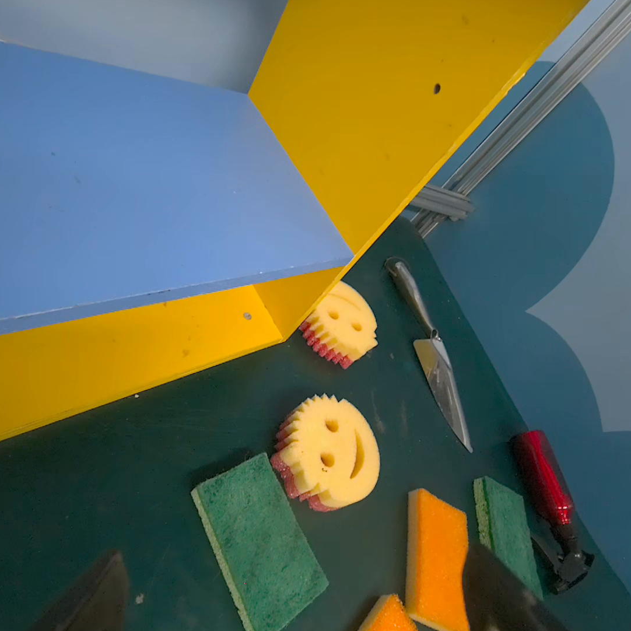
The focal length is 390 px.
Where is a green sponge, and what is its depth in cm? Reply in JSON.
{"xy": [273, 574], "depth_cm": 30.5}
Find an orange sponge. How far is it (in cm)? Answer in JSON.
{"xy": [398, 627], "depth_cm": 33.8}
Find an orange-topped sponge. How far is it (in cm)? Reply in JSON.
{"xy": [437, 523], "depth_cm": 41.7}
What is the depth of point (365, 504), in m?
0.41
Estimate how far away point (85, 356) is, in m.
0.32
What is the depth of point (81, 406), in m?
0.30
